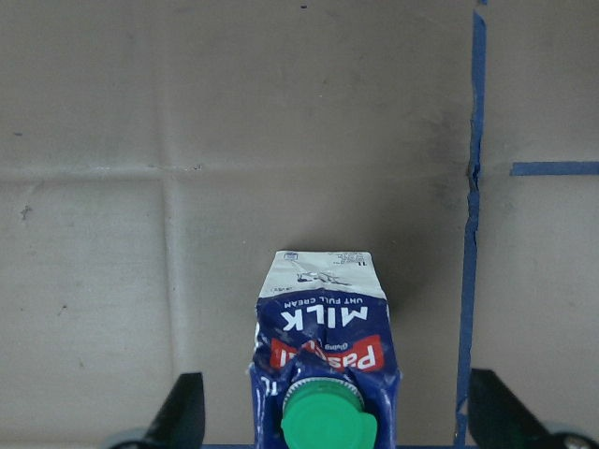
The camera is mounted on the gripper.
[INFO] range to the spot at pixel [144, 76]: 32.2 cm
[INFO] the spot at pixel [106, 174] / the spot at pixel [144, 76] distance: 8.0 cm
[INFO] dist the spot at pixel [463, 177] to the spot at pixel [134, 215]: 25.5 cm
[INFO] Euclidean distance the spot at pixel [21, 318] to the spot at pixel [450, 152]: 36.9 cm
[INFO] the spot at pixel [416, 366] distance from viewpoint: 35.4 cm
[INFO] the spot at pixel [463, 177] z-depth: 32.7 cm
